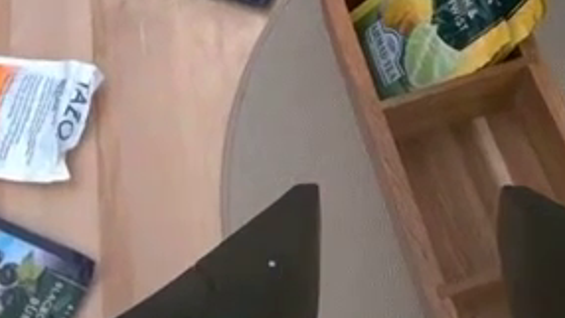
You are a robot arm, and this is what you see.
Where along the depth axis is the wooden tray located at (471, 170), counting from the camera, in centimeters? Measured from the camera, the wooden tray located at (471, 170) is 28.5 cm away.
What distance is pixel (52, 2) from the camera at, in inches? Along the camera's viewing axis, pixel (52, 2) is 14.6 in out.
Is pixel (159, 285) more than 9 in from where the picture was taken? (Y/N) Y
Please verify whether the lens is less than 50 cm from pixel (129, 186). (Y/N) Y
